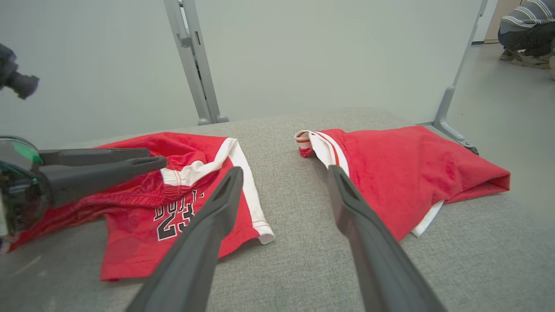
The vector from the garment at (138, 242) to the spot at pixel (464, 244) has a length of 299 millimetres.
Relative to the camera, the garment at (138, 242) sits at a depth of 194 millimetres.
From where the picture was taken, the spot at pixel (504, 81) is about 1535 millimetres away.
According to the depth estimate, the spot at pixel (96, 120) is 678 millimetres from the camera.
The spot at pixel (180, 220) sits 207 millimetres from the camera.
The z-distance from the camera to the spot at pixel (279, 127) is 388 millimetres.
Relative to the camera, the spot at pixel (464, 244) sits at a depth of 188 millimetres.
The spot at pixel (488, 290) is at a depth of 157 millimetres.
